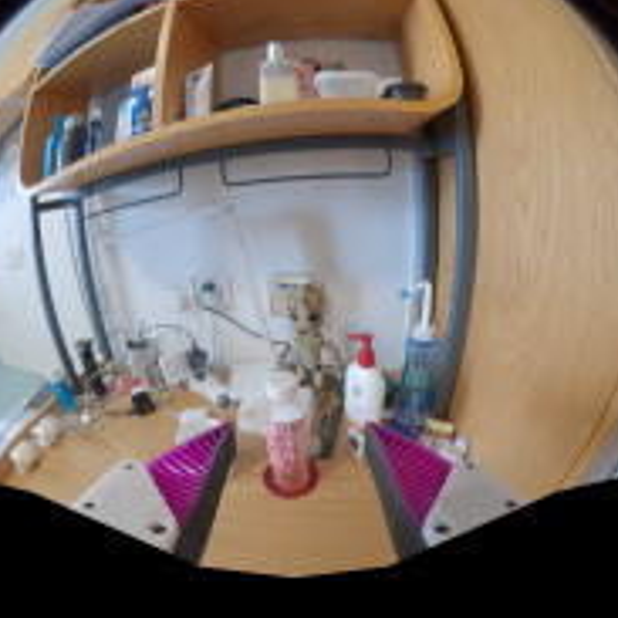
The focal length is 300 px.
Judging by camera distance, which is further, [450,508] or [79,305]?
[79,305]

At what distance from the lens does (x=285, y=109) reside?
0.952 feet

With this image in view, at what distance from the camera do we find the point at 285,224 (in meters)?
0.603

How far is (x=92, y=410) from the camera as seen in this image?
0.522 meters

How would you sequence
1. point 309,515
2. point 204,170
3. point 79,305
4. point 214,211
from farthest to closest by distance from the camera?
1. point 79,305
2. point 204,170
3. point 214,211
4. point 309,515

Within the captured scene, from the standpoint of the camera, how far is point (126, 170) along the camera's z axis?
1.445 feet

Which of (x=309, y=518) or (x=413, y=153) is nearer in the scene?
(x=309, y=518)

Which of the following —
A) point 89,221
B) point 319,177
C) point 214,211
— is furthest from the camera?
point 89,221

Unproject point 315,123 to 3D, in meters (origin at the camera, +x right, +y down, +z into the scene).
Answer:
(0.012, -0.258, 0.353)

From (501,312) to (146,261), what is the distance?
0.732 metres

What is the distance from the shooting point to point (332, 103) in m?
0.284

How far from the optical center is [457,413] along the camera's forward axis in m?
0.455

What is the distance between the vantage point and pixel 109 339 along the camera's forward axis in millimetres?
715

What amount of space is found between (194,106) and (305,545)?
0.617m

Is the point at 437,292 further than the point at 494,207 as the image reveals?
Yes

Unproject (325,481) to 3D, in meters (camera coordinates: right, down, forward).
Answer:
(0.029, 0.265, 0.401)

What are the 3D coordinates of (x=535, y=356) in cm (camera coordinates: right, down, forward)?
(25.3, 5.2, 25.1)

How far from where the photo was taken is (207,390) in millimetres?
597

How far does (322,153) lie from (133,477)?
2.001ft

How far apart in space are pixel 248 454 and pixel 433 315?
46.1 cm

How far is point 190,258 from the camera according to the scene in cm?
63.6

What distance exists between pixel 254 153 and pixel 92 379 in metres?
0.619

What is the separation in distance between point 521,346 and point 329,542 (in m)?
0.344
